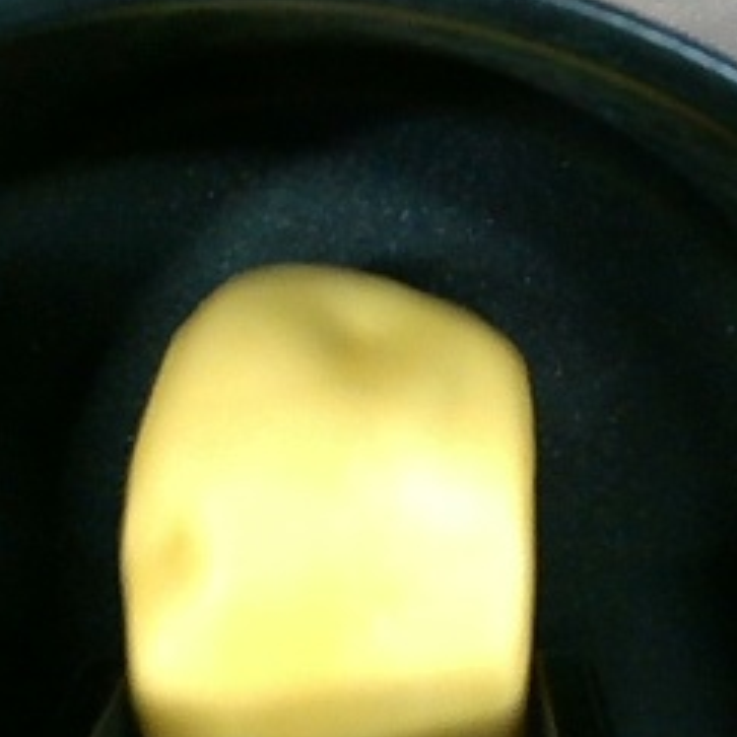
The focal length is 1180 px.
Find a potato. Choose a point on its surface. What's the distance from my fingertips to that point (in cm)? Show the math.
Where the fingertips would meet: pixel (337, 711), depth ~ 16.4 cm
Potato: pixel (330, 613), depth ~ 13.3 cm
Ahead = object depth - fingertip depth = 13.3 - 16.4 = -3.1 cm
Right of the fingertips ~ 0.1 cm
Down from the fingertips ~ -2.2 cm
Straight-line distance = sqrt(ahead**2 + right**2 + down**2) = sqrt((-3.1)**2 + 0.1**2 + (-2.2)**2) = 3.8 cm
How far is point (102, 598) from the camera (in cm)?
19.3
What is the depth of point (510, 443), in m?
0.14
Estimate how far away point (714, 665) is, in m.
0.19
